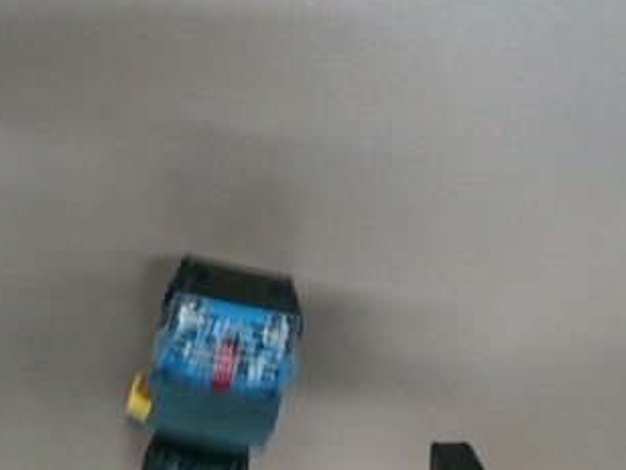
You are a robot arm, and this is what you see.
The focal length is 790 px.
(1) I'm wondering how far the button seen at (206, 430) is from pixel (133, 57). Answer in metres. Answer in a sentence.
Solution: Pixel (133, 57) and the button seen at (206, 430) sit about 0.095 meters from each other.
(2) What is the depth value of the button seen at (206, 430) in metres? Answer in a sentence.
Solution: The distance between the lens and the button seen at (206, 430) is 0.193 meters.
(3) How much distance separates the camera from pixel (21, 381) in metres? Answer in a sentence.
Solution: The range from the camera to pixel (21, 381) is 0.225 meters.
(4) Report the depth value at pixel (216, 456). Answer in metres. Answer in a sentence.
Solution: Seen from the camera, pixel (216, 456) lies at a depth of 0.202 meters.
(5) From where this photo was taken, how far away is pixel (202, 401) in metres? Answer in a sentence.
Solution: The depth of pixel (202, 401) is 0.190 meters.
(6) Which is the far one, pixel (133, 57) or pixel (405, 346)? Answer in a sentence.
Solution: Of pixel (133, 57) and pixel (405, 346), the one farther from the camera is pixel (405, 346).
